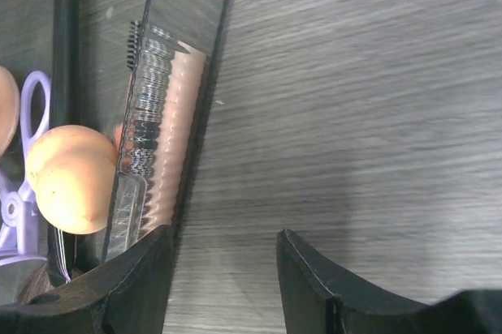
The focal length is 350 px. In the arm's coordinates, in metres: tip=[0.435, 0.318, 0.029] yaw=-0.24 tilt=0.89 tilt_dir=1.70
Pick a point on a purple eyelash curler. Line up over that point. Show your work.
Purple eyelash curler: pixel (20, 200)
Going straight down, the gripper lands at: (233, 233)
Gap right in the image ~ -0.121 m
Gap up in the image ~ 0.012 m
Image right, in the arm's axes = (cos(yaw), sin(yaw)) = (cos(-0.24), sin(-0.24)) = (0.971, -0.238)
Image up, in the arm's axes = (-sin(yaw), cos(yaw)) = (0.238, 0.971)
Move = gap right * image right + gap up * image up = -0.121 * (0.971, -0.238) + 0.012 * (0.238, 0.971) = (-0.115, 0.040) m
New position = tip + move = (0.435, 0.318) + (-0.115, 0.040) = (0.320, 0.358) m
Distance to move = sqrt((-0.115)**2 + 0.040**2) = 0.122 m
Lined up before moving (within 0.02 m)? 0.122 >= 0.02, so no
